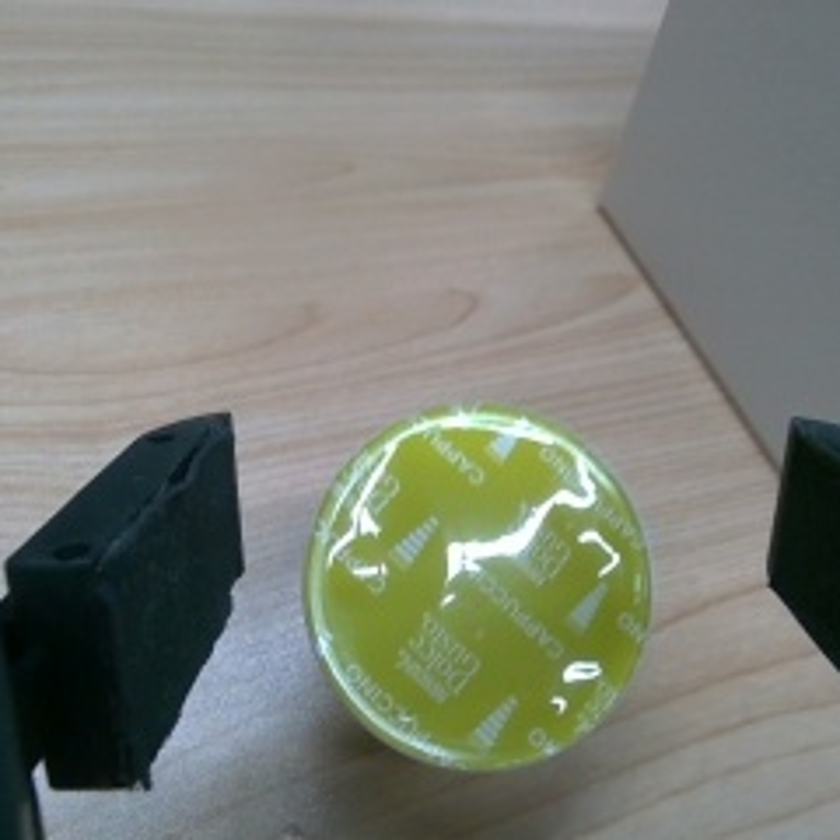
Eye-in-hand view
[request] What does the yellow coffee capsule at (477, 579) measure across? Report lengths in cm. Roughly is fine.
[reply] Somewhere near 5cm.
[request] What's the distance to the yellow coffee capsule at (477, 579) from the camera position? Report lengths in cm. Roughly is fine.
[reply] Around 11cm.
